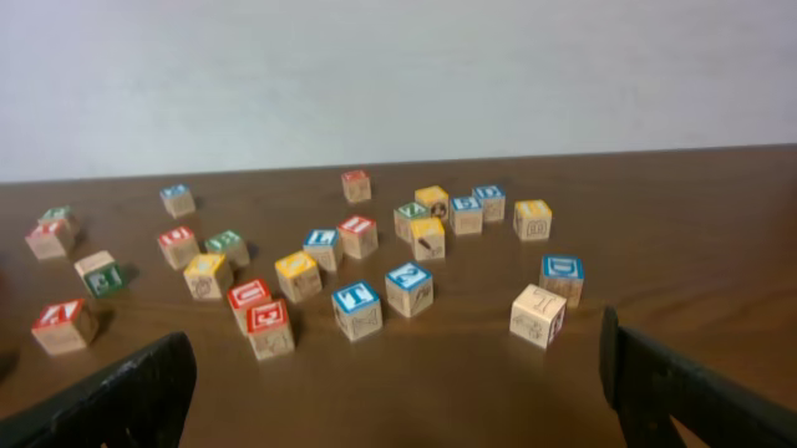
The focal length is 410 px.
Operator question: is the pale yellow-faced wooden cube seen at (208, 273) on the right of the gripper? Write 1 for yes and 0 for no.
0
Tell me the sideways distance I'd have to cover to line up with the blue-numbered wooden cube seen at (407, 280). Measure in meters.
0.009 metres right
After a 0.2 metres push forward along its pointing axis, is the end effector still shy of the pale yellow-faced wooden cube seen at (208, 273)? Write 1 for yes and 0 for no.
1
